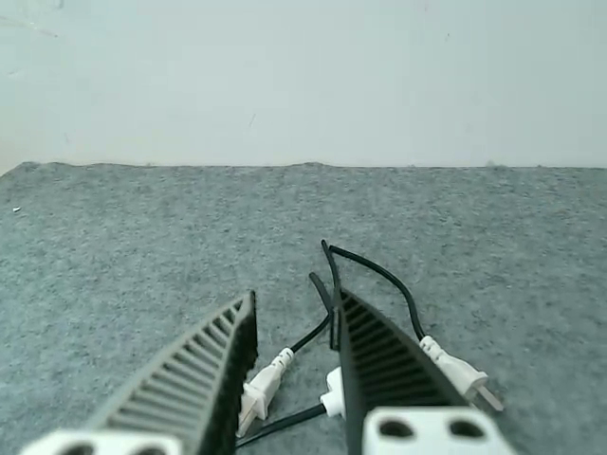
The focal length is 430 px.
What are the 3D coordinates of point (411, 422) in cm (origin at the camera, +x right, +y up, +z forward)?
(1.9, -3.4, 7.6)

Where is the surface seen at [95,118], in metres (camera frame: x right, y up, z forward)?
(-0.234, 0.124, 0.485)

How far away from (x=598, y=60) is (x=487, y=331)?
10.75 inches

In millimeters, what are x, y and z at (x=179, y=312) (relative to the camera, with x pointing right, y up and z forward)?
(-86, -58, 300)

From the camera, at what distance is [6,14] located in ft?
1.40

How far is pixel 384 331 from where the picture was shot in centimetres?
11.0

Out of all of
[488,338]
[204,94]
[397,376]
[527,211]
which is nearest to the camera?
[397,376]

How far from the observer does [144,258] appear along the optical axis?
0.36 meters

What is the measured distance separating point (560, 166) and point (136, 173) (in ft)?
1.48

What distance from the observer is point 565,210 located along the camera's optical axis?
35.9 cm

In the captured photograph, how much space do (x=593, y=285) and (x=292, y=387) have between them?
0.21 m

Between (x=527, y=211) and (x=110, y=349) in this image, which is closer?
(x=110, y=349)

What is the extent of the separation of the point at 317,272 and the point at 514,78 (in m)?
0.26

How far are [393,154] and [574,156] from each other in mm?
175

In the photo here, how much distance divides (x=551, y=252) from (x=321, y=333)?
183 mm

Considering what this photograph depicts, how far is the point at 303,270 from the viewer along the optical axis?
327 mm

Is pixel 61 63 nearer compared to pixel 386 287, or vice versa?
pixel 386 287

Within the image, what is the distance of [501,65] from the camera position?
38.6cm

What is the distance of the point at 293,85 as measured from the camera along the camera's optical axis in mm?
428

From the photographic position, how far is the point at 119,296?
0.32 meters

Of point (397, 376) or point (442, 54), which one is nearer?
point (397, 376)

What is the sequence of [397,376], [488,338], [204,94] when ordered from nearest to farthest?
[397,376] < [488,338] < [204,94]

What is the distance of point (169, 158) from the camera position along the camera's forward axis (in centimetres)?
50.4
